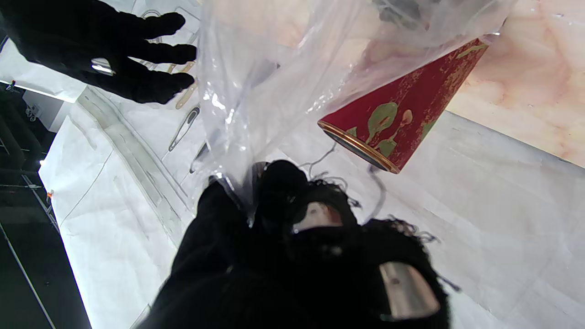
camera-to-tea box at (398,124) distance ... 0.213 m
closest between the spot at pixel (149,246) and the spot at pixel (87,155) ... the spot at pixel (149,246)
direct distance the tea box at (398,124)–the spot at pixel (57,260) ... 3.209 m
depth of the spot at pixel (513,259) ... 0.365 m
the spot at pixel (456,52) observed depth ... 0.210 m
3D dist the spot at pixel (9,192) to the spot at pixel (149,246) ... 3.264 m
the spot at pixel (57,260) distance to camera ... 2.298 m
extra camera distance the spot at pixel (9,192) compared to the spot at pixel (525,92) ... 2.292 m
